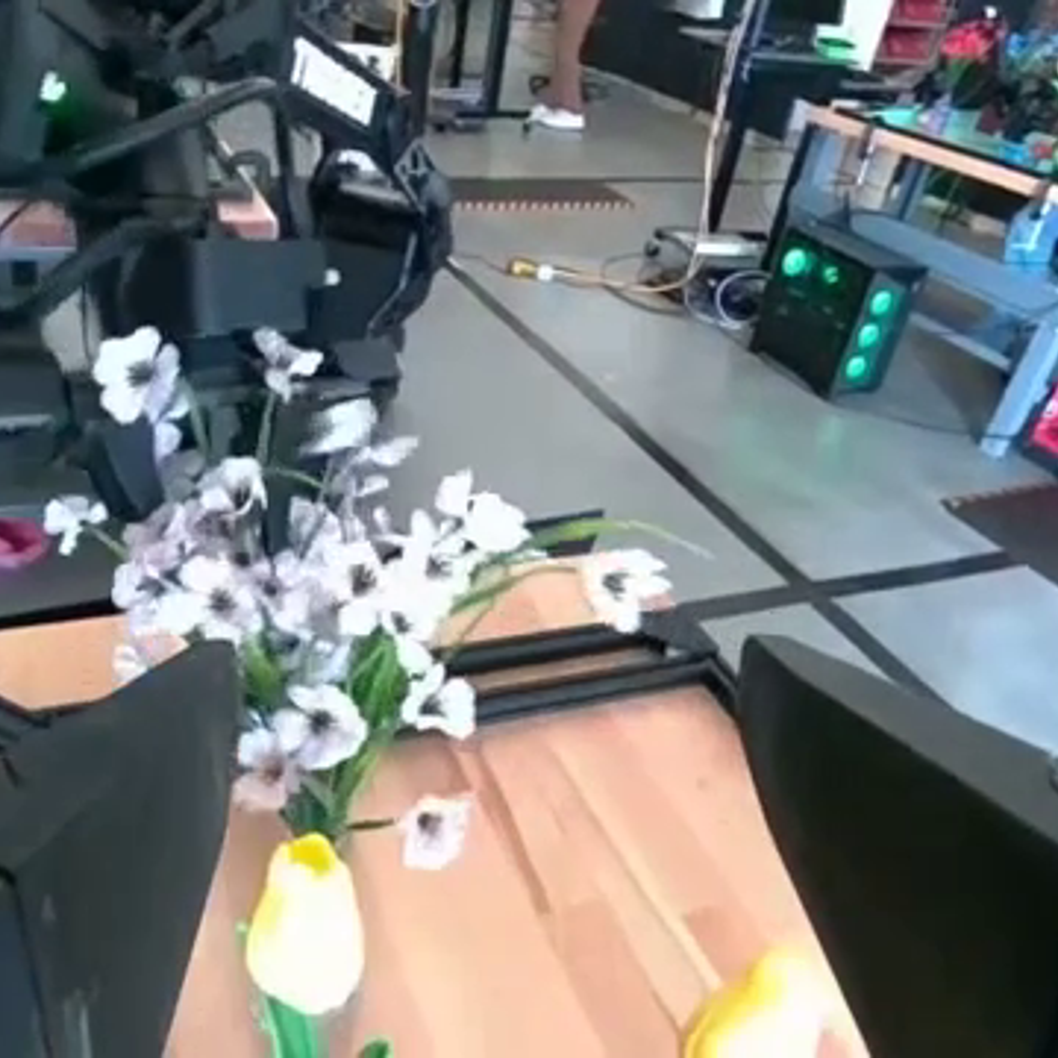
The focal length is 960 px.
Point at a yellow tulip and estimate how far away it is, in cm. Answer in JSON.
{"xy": [307, 956], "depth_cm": 27.0}
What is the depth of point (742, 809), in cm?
71.0
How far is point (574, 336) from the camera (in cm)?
362.1
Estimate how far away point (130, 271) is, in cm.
35.1
